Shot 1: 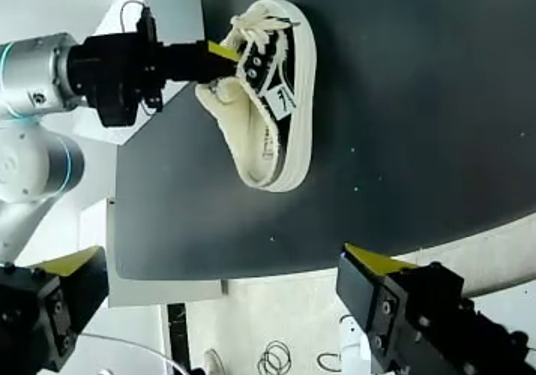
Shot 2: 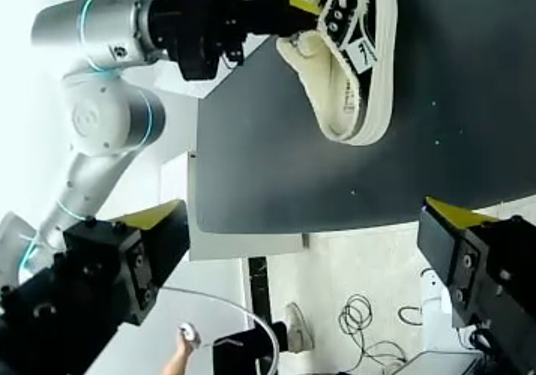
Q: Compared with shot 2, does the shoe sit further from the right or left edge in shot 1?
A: Right
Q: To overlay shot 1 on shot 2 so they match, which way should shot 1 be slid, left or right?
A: Right
